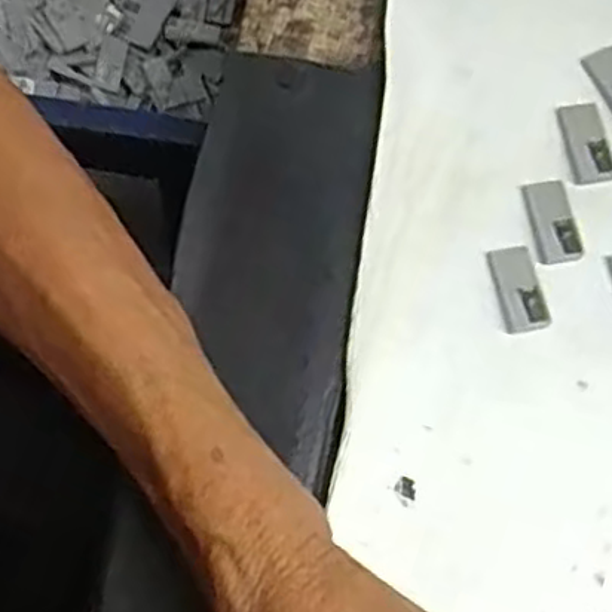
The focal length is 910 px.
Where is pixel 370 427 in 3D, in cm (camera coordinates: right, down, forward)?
(2.0, 3.7, 28.0)

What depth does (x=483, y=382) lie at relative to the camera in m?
0.29

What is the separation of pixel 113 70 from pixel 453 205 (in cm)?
25.6

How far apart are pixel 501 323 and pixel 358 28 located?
0.12 m

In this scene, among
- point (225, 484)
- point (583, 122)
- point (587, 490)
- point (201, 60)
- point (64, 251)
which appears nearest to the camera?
point (225, 484)

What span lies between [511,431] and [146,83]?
11.62 inches

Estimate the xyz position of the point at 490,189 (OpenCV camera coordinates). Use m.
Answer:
(0.061, -0.038, 0.314)

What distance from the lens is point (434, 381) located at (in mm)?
290

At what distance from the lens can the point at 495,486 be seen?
0.29 meters

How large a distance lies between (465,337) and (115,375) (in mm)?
119

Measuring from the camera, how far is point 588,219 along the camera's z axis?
1.024 feet

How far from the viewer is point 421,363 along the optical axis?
29.0 centimetres

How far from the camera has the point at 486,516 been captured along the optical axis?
28.4 centimetres

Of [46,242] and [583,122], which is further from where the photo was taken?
[583,122]

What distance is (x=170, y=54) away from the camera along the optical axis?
493 millimetres

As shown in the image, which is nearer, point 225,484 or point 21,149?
point 225,484

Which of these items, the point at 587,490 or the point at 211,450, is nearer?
the point at 211,450

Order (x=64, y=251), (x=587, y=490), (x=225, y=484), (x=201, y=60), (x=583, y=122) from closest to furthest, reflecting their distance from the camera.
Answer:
(x=225, y=484), (x=64, y=251), (x=587, y=490), (x=583, y=122), (x=201, y=60)

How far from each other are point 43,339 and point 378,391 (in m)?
0.10

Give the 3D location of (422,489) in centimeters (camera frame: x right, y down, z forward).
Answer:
(3.6, 5.7, 28.3)

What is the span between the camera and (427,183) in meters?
0.30

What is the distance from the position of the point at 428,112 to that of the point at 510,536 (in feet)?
0.46

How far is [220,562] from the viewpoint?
0.21 metres
